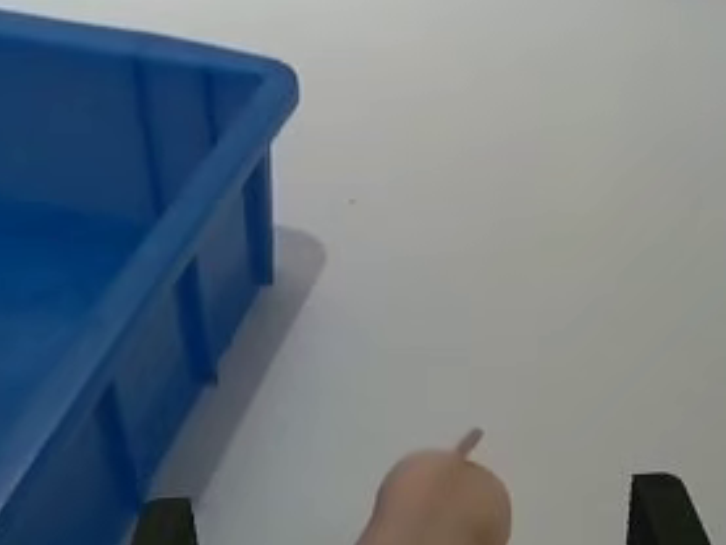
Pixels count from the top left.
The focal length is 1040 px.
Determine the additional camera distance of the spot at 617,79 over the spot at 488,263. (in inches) 3.2in
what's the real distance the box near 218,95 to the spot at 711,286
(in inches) 7.0in
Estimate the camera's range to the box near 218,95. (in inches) 12.6in
